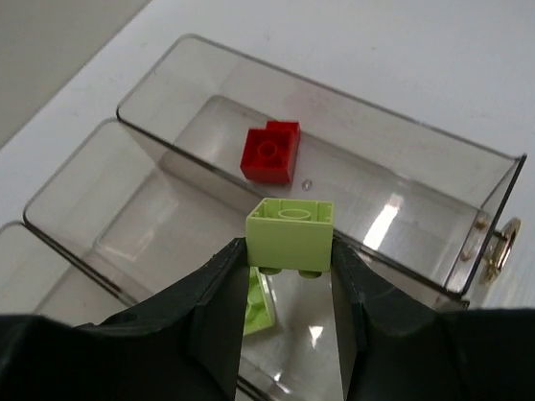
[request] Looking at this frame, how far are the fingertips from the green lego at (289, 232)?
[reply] about 0.7 in
